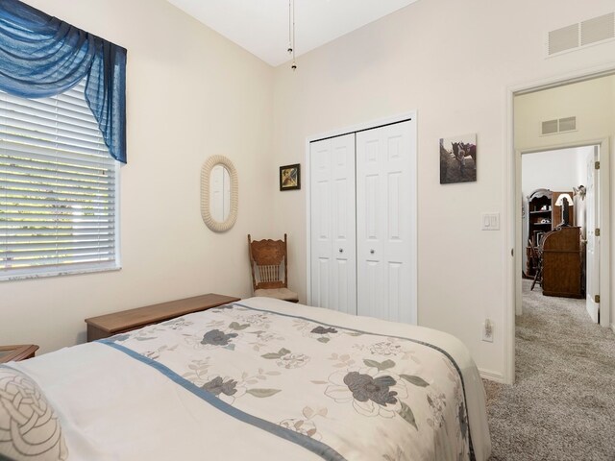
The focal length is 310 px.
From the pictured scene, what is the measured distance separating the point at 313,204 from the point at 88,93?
2.14 m

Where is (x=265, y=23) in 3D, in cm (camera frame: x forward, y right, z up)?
(291, -40, 197)

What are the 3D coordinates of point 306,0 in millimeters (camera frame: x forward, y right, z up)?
(2619, -12, 1964)

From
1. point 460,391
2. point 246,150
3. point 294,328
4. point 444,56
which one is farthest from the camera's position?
point 246,150

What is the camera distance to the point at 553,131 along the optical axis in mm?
3658

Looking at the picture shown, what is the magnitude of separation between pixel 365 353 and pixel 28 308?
2057 mm

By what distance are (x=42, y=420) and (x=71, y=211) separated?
183 centimetres

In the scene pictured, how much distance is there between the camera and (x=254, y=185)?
3.49 m

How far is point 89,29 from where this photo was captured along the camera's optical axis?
216 cm

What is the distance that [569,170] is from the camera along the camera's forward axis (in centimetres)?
643

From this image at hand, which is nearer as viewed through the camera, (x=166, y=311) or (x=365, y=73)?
(x=166, y=311)

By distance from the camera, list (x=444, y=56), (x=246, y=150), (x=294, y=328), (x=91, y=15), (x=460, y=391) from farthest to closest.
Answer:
1. (x=246, y=150)
2. (x=444, y=56)
3. (x=91, y=15)
4. (x=294, y=328)
5. (x=460, y=391)

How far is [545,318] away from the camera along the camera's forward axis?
3.83 metres

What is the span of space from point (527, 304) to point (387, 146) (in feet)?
11.5

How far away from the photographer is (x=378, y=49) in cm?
291

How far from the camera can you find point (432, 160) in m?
2.62

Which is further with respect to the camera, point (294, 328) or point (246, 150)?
point (246, 150)

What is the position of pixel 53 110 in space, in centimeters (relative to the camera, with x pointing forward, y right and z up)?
(202, -167, 79)

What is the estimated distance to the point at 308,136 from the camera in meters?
3.42

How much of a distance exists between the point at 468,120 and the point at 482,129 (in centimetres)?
13

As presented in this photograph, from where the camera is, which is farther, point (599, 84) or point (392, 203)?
point (599, 84)

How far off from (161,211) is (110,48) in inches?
48.3

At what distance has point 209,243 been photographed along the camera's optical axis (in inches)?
118
